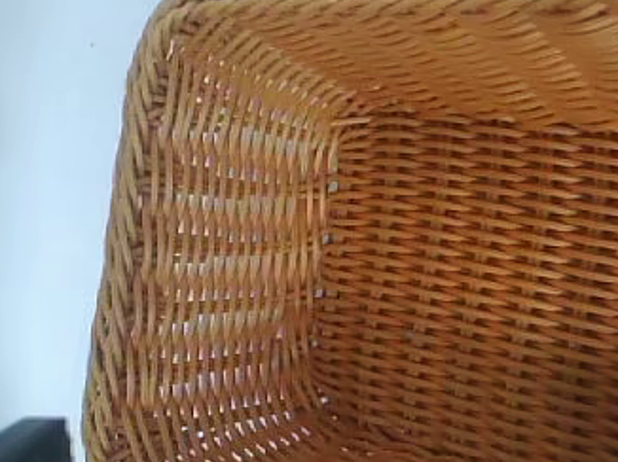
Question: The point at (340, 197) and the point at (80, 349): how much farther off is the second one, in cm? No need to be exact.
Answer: 11

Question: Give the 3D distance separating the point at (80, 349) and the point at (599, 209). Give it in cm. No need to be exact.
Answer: 28

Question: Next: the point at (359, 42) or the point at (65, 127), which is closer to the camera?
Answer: point at (359, 42)

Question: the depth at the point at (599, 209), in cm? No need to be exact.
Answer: 30

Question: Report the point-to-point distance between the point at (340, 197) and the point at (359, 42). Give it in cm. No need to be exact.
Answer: 8

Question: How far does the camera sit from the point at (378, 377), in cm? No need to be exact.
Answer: 36

